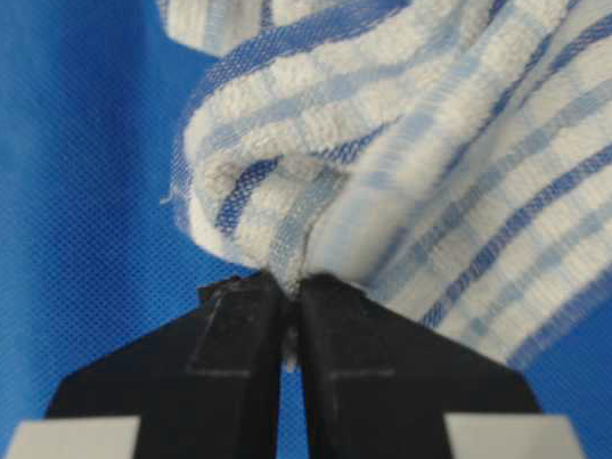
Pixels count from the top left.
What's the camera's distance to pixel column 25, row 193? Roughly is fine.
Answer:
Measured from the camera, pixel column 25, row 193 is 18 centimetres away.
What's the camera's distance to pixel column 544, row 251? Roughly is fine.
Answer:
Measured from the camera, pixel column 544, row 251 is 18 centimetres away.
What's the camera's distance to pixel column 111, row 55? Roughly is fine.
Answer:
Measured from the camera, pixel column 111, row 55 is 18 centimetres away.
